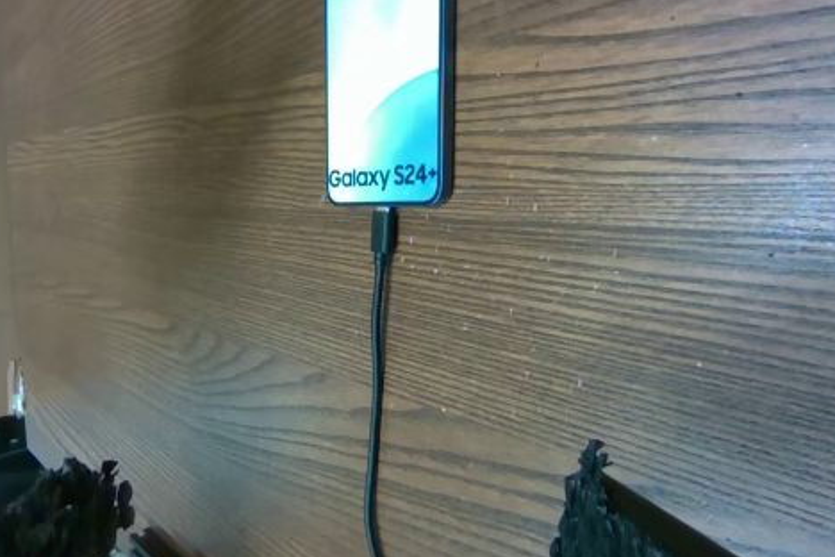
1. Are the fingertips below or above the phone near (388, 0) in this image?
Below.
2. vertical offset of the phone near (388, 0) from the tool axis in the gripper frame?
Up by 8.0 centimetres.
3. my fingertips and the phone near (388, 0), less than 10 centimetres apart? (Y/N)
N.
